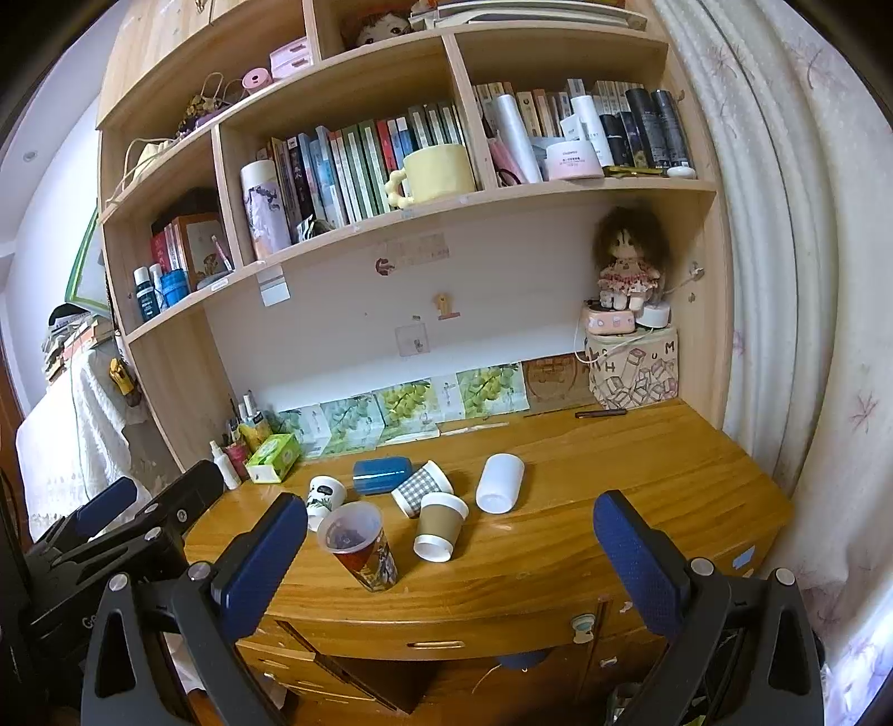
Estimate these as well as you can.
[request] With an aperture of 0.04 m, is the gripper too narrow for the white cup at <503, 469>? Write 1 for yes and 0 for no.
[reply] 1
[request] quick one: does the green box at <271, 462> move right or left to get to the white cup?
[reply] Right.
